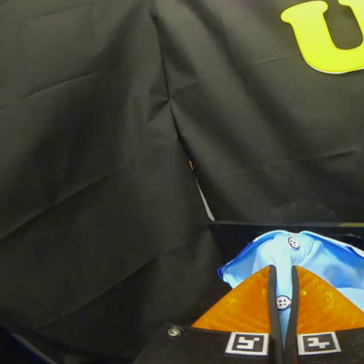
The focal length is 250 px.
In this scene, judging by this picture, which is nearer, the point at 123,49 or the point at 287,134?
the point at 287,134

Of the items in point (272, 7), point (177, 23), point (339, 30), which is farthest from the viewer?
point (177, 23)

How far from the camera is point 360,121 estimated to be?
1.927 feet

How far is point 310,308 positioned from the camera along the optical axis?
0.281 feet

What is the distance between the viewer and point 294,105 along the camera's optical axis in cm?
69.5

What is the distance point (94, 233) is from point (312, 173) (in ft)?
2.511

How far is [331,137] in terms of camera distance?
26.09 inches

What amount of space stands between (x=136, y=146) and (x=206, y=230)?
430 millimetres

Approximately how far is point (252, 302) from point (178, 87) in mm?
876

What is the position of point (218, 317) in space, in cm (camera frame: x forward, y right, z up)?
(9.2, 0.9, -6.6)

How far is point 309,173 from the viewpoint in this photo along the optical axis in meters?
0.749

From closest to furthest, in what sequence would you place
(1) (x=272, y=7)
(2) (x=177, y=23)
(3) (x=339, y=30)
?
(3) (x=339, y=30) → (1) (x=272, y=7) → (2) (x=177, y=23)

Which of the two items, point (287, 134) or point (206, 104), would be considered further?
point (206, 104)

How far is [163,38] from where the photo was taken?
84.3cm

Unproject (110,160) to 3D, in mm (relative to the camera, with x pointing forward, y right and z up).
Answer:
(802, -244, 73)

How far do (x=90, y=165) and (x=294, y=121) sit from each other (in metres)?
0.684

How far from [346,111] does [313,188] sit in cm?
32.5

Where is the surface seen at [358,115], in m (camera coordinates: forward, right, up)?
(0.585, 0.518, 0.235)

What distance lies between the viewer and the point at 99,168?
787 mm

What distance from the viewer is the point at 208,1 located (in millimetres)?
709

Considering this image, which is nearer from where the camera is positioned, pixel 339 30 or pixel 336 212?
pixel 339 30

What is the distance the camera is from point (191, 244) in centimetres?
90.1

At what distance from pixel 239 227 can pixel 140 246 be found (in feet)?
1.659
